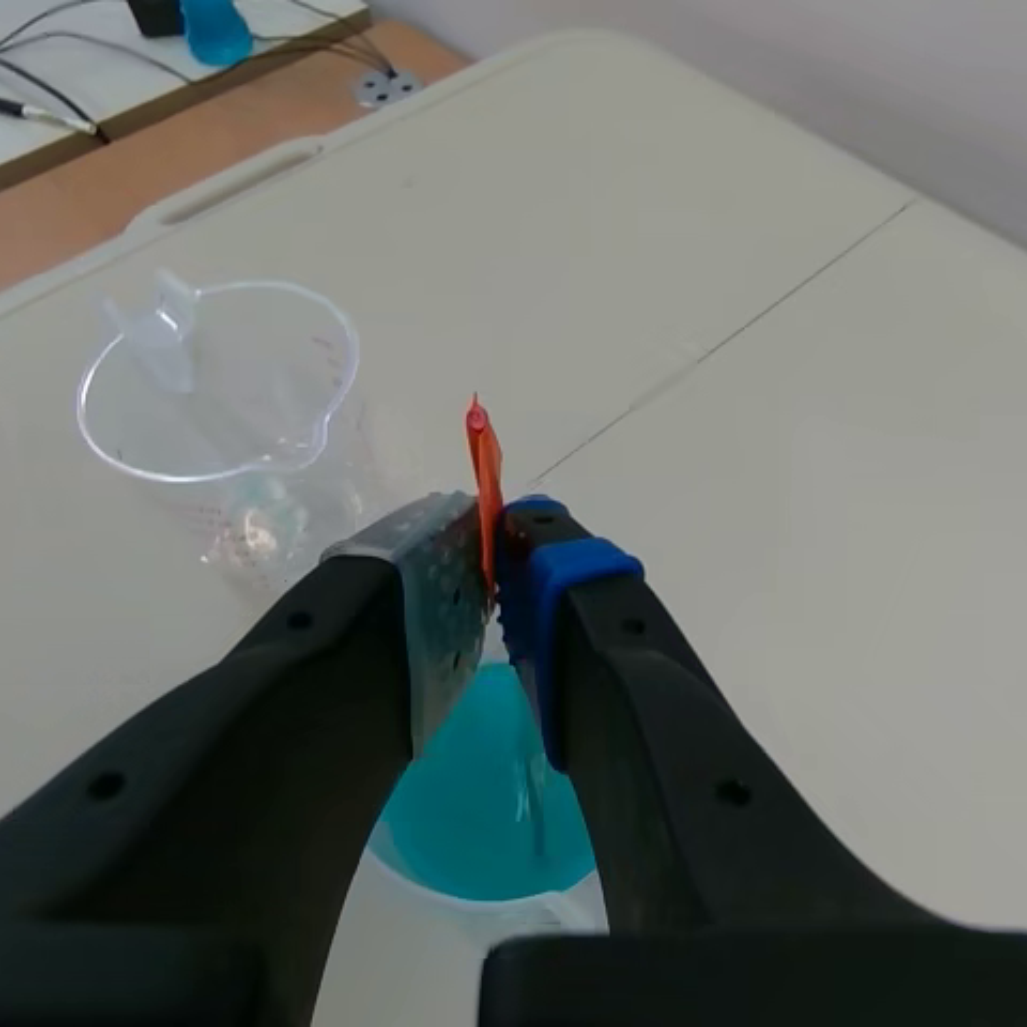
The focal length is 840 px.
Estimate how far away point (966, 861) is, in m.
0.279
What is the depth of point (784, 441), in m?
0.371
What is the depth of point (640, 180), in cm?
46.8
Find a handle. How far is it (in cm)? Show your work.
Location: (283, 159)
Opposite edges: (125, 234), (321, 139)
Apparent size = √((321 − 125)² + (234 − 139)²) = 218 px
Real size ≈ 12.4 cm
Distance = focal length × real size / apparent size = 840 × 12.4 / 218 = 47.8 cm
